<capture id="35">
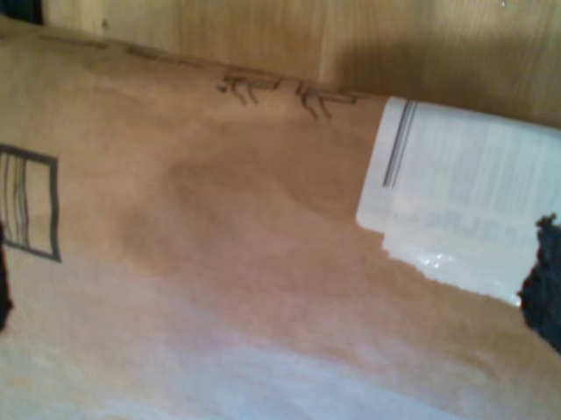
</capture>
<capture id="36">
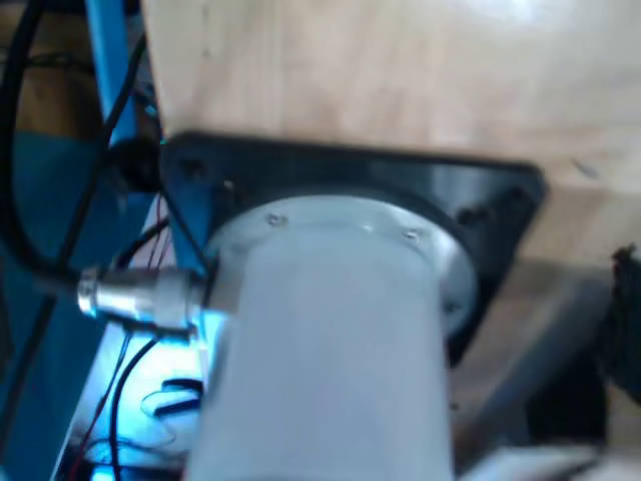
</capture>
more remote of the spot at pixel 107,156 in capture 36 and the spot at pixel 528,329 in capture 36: spot at pixel 528,329 in capture 36
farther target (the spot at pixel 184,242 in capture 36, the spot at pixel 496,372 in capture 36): spot at pixel 496,372 in capture 36
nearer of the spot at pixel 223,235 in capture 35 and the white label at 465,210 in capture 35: white label at 465,210 in capture 35
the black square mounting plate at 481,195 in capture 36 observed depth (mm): 243
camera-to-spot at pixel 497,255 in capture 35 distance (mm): 141
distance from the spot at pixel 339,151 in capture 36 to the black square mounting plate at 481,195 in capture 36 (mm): 60
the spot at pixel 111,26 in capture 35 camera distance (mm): 265
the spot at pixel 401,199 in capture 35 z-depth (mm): 145
